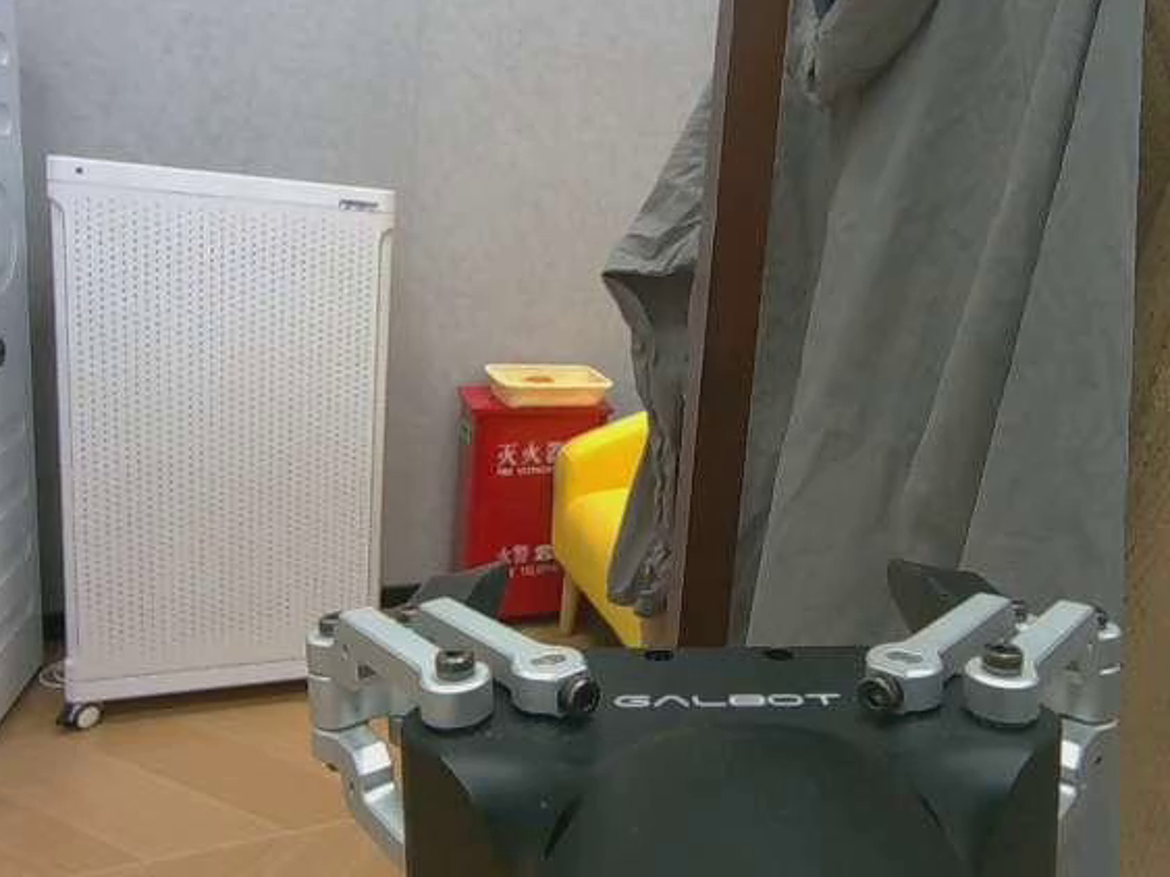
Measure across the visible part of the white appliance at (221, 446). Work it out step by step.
Physical size ≈ 93.2 cm
Endpoints: (221, 175), (221, 684)
Apparent size = 684 - 175 = 509 px
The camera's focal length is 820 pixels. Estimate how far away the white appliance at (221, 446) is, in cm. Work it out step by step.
Depth = focal length × physical size / apparent size = 820 × 93.2 / 509 = 150.1 cm
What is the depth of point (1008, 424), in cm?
33.7
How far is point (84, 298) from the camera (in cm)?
131.3
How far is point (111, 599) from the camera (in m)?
1.418
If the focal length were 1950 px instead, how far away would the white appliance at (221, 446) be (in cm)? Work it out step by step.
Depth = focal length × physical size / apparent size = 1950 × 93.2 / 509 = 357.1 cm
